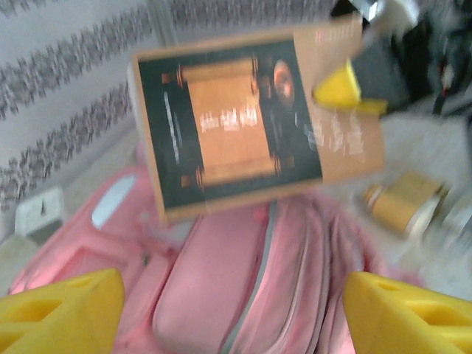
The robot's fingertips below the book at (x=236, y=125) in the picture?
yes
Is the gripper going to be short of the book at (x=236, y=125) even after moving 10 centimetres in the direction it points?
yes
